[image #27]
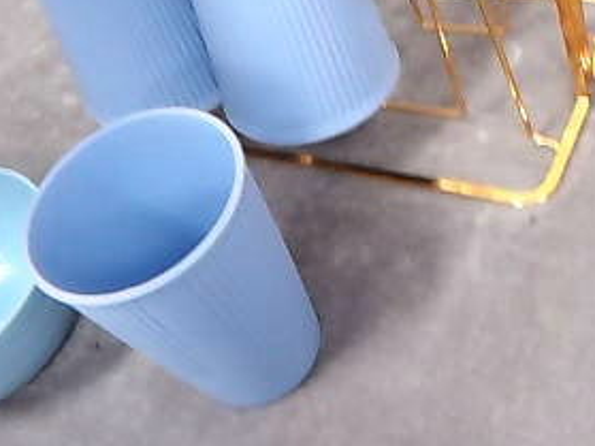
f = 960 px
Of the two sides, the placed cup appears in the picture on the left.
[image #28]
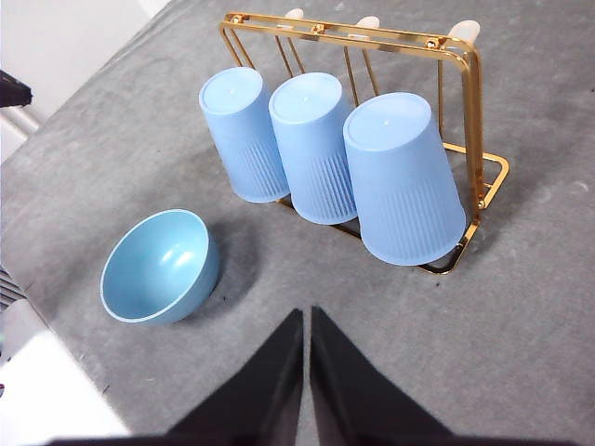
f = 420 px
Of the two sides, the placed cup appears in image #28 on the right.
